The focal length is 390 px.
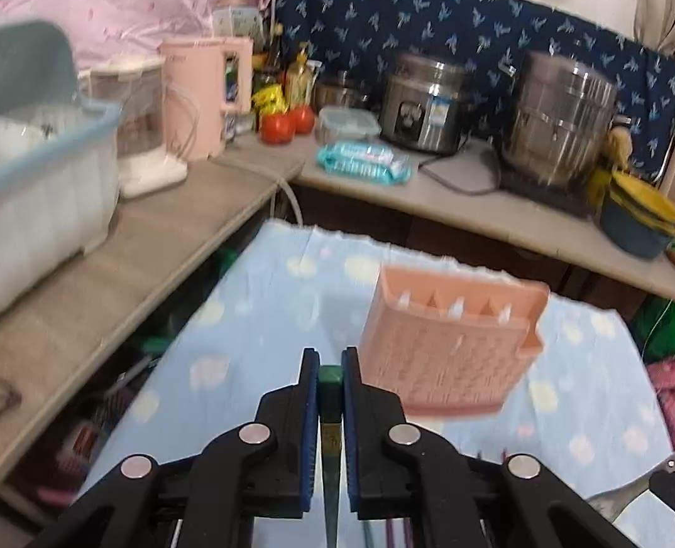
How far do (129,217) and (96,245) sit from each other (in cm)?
8.7

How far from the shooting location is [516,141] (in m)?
0.875

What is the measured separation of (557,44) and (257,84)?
0.949 m

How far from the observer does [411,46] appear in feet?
3.552

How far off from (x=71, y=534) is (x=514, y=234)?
2.652 feet

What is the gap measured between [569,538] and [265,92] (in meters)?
1.148

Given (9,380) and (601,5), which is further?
(601,5)

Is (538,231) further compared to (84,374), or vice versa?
(538,231)

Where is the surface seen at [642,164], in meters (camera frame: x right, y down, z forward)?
(0.989, -0.341, 0.923)

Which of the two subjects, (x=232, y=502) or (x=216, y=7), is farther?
(x=216, y=7)

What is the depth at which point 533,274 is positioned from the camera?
0.875 meters

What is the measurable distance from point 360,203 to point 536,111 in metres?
0.497

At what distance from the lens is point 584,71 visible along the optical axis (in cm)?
67.6

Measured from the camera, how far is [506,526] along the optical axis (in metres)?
0.052

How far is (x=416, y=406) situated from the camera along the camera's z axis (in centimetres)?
38.4

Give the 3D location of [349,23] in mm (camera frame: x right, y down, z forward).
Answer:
(45, -834, 1096)

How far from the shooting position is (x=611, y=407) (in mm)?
424

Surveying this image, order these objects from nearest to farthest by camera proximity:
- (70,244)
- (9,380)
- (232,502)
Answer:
(232,502)
(9,380)
(70,244)

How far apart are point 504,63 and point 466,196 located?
0.573 metres

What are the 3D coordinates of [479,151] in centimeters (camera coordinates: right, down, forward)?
(46.2, -39.4, 115.2)

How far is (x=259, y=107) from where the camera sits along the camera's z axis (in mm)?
1020

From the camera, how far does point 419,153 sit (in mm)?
1002

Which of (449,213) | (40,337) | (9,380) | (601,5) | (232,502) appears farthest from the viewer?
(601,5)
